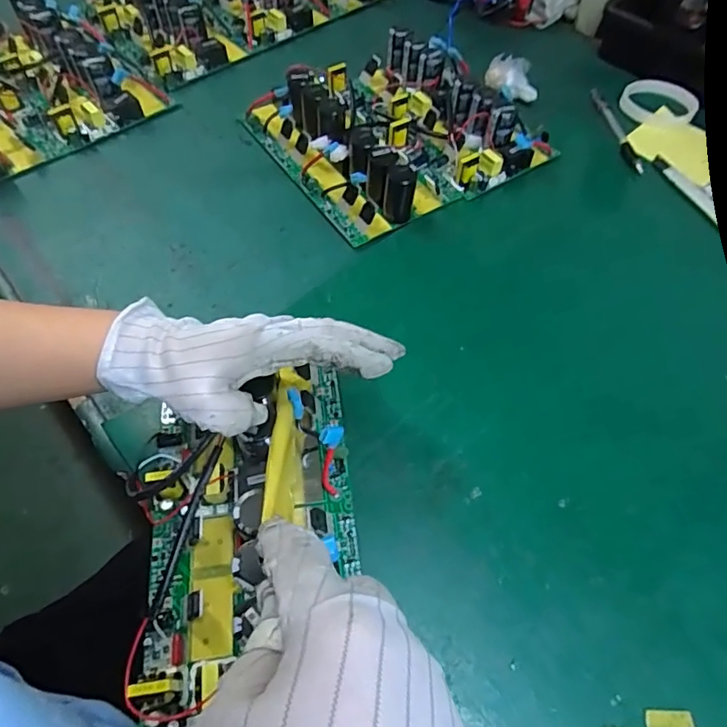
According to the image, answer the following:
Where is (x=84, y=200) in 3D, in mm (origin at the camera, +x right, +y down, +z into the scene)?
(-285, -167, 534)

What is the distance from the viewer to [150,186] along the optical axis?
1.795ft

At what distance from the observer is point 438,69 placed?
24.02 inches

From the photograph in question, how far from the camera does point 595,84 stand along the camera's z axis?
2.254 feet

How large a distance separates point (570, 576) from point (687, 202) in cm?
44.7

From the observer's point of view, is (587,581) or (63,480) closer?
(587,581)

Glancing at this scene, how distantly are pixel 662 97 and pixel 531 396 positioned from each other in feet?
1.59

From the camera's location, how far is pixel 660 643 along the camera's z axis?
341 mm

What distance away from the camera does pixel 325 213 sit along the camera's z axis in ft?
1.75

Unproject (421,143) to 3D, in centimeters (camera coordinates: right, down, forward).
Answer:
(6.6, -24.9, 59.0)

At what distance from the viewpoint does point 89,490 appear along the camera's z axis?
1.13 meters

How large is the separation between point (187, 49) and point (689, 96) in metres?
0.62

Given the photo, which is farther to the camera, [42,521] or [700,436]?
[42,521]

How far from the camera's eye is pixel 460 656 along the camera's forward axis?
1.099ft

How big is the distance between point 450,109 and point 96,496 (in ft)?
3.40

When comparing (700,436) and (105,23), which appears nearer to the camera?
(700,436)

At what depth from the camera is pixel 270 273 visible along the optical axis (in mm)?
490

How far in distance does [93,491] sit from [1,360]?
37.89 inches

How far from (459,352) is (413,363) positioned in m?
0.04

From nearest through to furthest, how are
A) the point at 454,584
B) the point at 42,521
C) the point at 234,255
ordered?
the point at 454,584 < the point at 234,255 < the point at 42,521

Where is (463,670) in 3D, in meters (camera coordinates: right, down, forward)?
(0.063, 0.195, 0.331)

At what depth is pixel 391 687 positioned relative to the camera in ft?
0.45

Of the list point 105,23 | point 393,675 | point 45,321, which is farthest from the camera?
point 105,23
